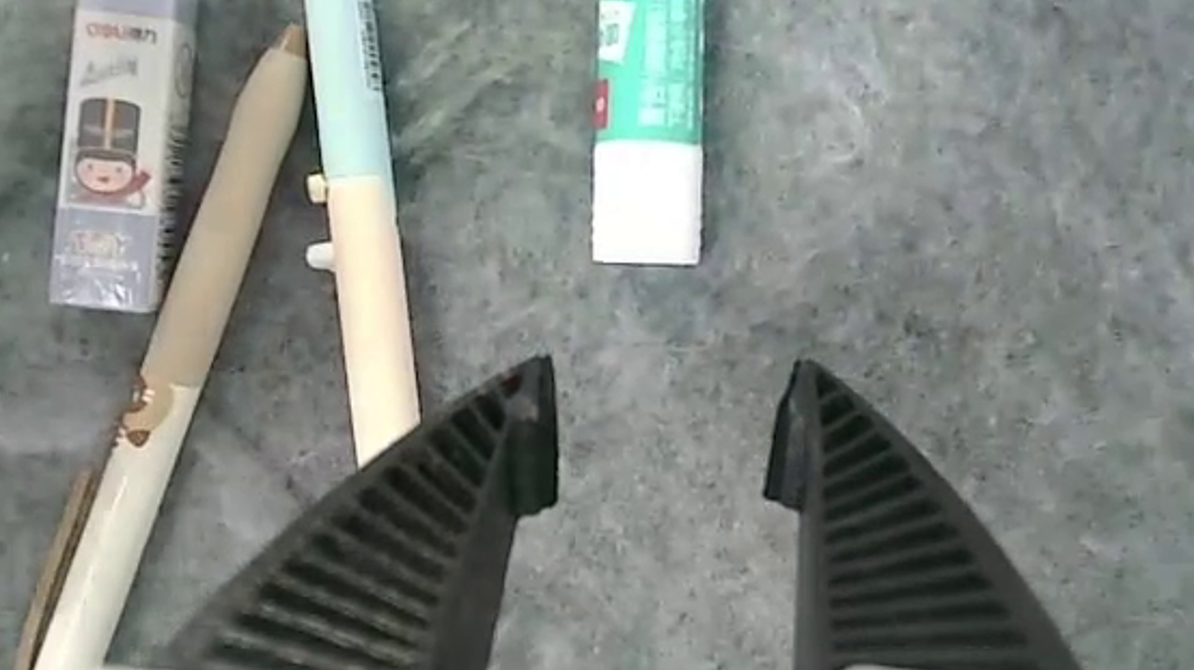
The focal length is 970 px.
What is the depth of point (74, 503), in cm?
17.8
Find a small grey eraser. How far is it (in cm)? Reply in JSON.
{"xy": [121, 134], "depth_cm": 17.1}
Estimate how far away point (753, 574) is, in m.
0.190
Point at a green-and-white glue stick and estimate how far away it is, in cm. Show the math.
Location: (647, 31)
Opposite edges: (597, 34), (703, 36)
Apparent span = sqrt((703 - 597)^2 + (36 - 34)^2) = 106 px
Real span: about 2.0 cm
Depth = focal length * real span / apparent span = 970 * 2.0 / 106 = 18.3 cm
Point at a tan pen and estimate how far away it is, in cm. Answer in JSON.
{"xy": [192, 302], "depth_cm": 17.7}
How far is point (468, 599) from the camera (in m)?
0.097
